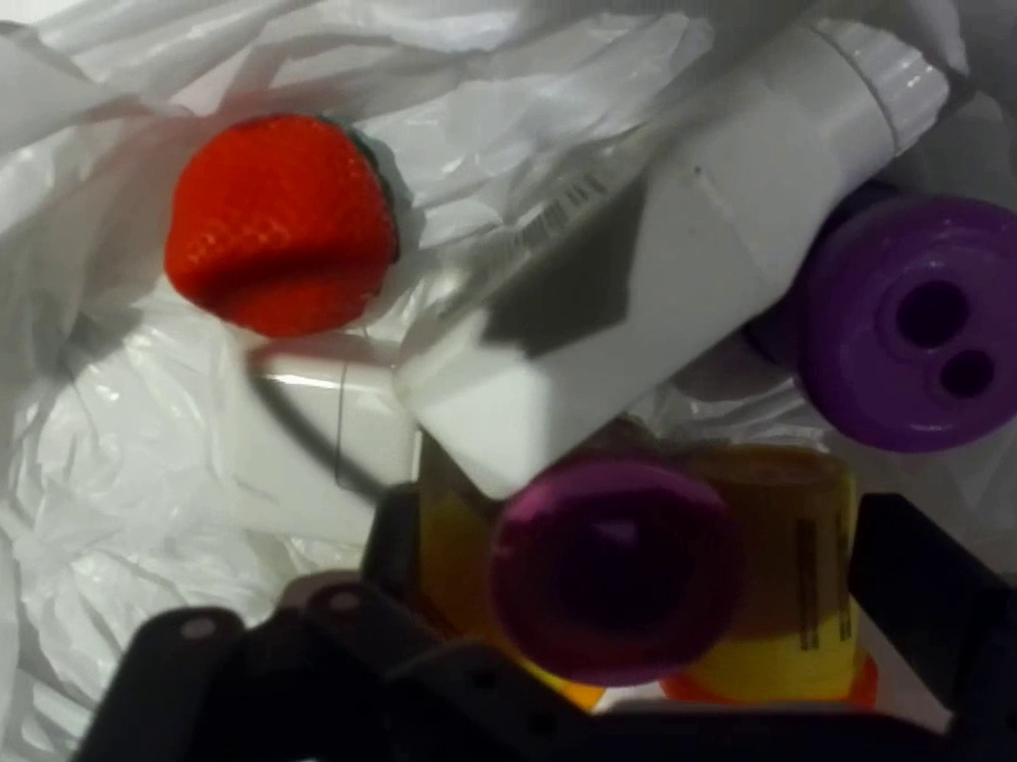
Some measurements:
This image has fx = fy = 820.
Cropping steadily from the left border, which object starts losing pixels first: the purple-capped jar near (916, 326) or the white bottle near (657, 256)?
1) the purple-capped jar
2) the white bottle
-> 2
With pixel x growing to the right, is the x of the white bottle near (657, 256) minus the x of the purple-capped jar positive or negative?
1) positive
2) negative
-> 2
